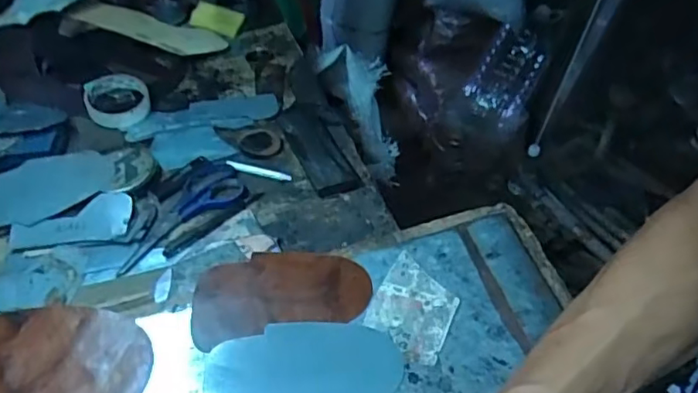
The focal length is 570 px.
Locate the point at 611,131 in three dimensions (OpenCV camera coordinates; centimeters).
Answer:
(81.2, -20.0, 175.4)

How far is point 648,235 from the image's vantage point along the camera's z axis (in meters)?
0.368

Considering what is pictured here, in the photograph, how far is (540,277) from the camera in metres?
0.530

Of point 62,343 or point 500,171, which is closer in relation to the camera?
point 62,343

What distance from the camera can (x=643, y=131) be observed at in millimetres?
1718

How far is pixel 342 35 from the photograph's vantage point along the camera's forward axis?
7.212 ft

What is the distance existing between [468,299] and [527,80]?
56.14 inches

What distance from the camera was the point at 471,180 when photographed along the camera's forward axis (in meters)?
1.767

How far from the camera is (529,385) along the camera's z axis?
1.128ft

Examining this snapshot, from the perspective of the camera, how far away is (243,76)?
891mm

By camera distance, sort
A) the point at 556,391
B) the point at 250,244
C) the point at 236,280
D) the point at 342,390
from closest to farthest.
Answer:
the point at 556,391, the point at 342,390, the point at 236,280, the point at 250,244

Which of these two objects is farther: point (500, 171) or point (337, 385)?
point (500, 171)

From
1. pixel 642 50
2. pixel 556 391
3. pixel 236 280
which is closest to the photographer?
pixel 556 391

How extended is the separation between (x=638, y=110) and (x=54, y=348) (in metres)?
1.677

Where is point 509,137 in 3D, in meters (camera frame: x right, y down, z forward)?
(0.516, -0.191, 1.824)

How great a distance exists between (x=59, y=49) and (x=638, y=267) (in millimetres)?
797

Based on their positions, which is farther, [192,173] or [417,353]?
[192,173]

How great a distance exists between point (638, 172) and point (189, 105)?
4.754 ft

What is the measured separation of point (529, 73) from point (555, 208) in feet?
1.418

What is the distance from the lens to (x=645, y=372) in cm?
35.3

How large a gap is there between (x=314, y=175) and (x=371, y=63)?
501mm

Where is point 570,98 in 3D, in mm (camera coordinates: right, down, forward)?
(678, -299, 1728)

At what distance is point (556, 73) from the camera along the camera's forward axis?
178.8cm
